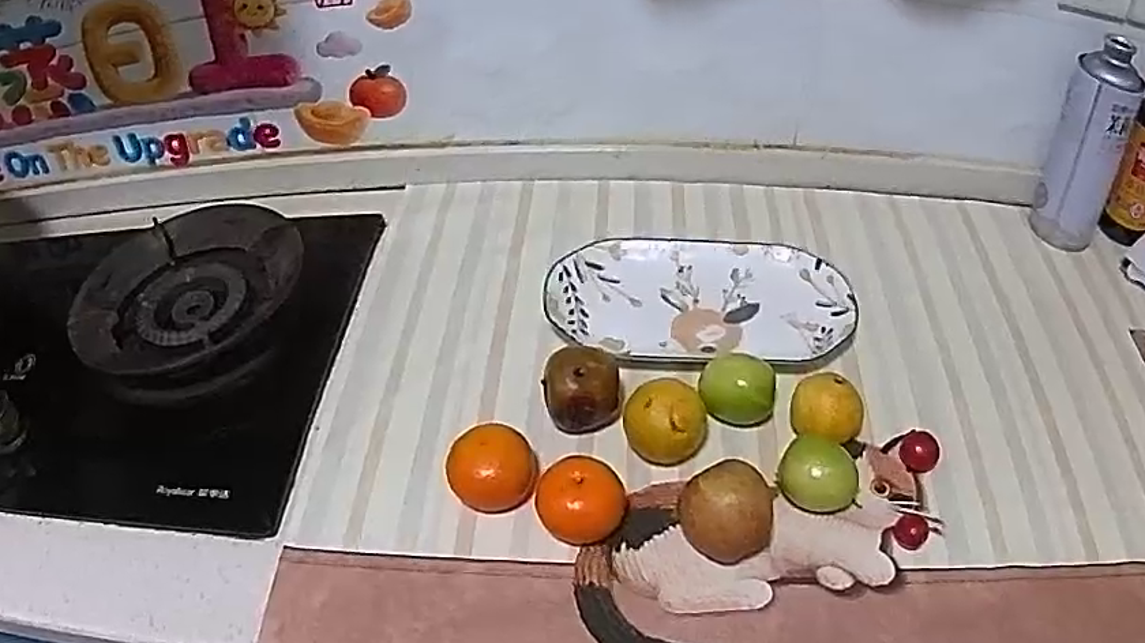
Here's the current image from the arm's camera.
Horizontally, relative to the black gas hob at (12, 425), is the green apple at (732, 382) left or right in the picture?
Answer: right
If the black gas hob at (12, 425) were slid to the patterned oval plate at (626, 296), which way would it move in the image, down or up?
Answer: up
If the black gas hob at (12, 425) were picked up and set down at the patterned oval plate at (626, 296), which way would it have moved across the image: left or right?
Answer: right
